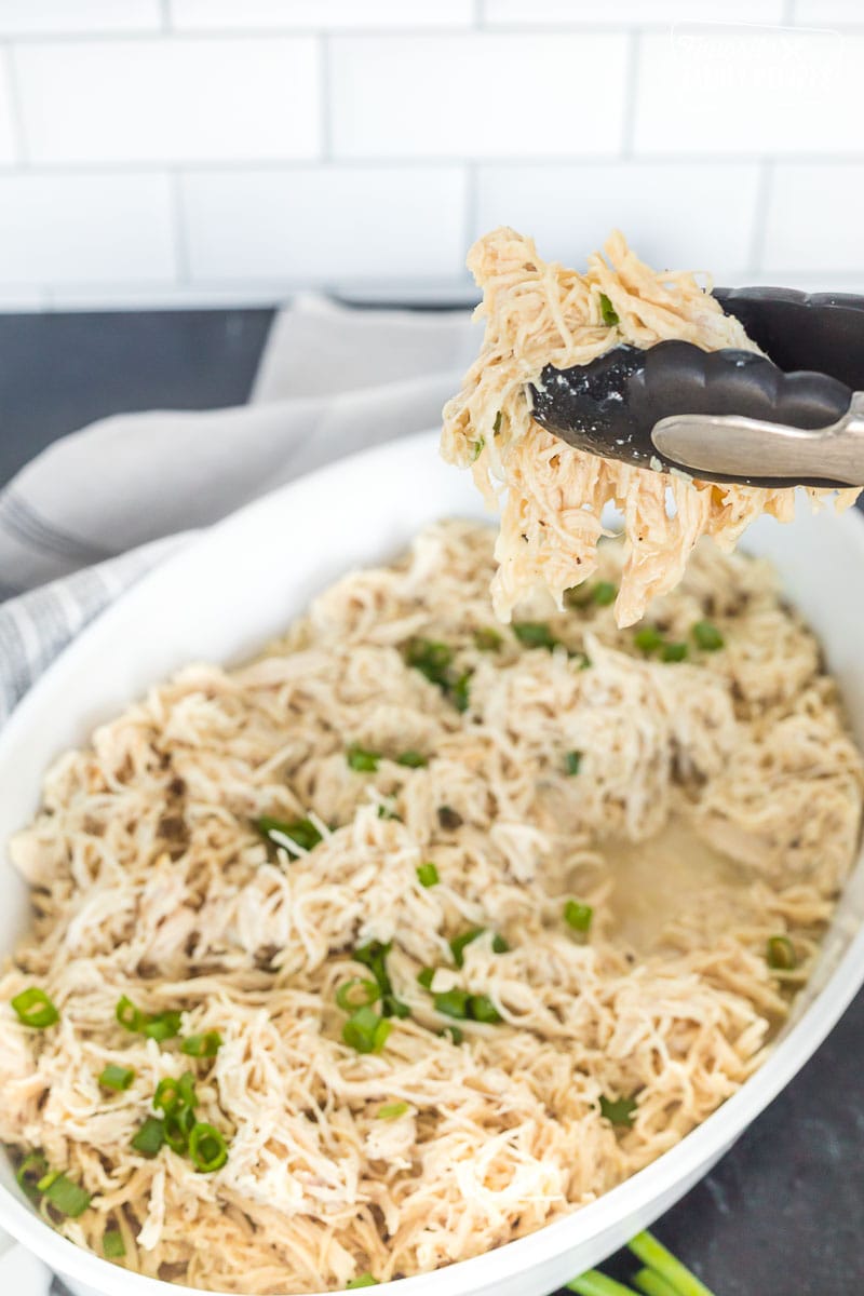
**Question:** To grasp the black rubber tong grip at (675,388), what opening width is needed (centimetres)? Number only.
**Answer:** 3.5

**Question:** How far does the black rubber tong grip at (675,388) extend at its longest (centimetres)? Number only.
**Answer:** 8.7

